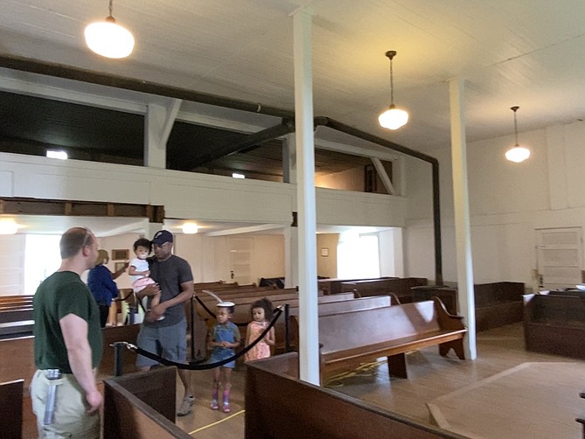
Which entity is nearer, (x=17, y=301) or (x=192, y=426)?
(x=192, y=426)

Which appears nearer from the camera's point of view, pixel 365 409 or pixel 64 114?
pixel 365 409

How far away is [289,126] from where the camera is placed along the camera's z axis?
24.4ft

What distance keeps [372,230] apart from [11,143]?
879 cm

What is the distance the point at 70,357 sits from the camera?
225 centimetres

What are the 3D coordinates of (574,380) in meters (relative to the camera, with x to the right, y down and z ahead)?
(3.12, 1.79, 5.07)

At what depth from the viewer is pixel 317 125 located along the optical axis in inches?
303

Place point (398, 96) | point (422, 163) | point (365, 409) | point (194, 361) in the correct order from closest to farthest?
point (365, 409)
point (194, 361)
point (398, 96)
point (422, 163)

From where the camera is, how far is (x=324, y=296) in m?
6.85

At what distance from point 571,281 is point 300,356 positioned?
22.7 ft

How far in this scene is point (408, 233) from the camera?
11614 millimetres

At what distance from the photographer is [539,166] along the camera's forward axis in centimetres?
947

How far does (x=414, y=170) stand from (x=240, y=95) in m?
5.93

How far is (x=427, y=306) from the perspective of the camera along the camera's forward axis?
621 cm

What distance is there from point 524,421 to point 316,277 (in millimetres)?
2182

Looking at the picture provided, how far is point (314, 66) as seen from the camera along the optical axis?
612cm

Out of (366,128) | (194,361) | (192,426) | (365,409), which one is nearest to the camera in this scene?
(365,409)

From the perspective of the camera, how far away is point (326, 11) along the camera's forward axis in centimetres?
473

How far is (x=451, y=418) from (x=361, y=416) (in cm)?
220

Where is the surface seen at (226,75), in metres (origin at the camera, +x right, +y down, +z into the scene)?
(-0.92, -2.00, 6.37)

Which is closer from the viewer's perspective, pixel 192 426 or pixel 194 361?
pixel 192 426

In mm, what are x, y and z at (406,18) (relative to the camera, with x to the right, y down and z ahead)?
(1210, -2136, 4878)

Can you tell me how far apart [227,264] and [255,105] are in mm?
7471
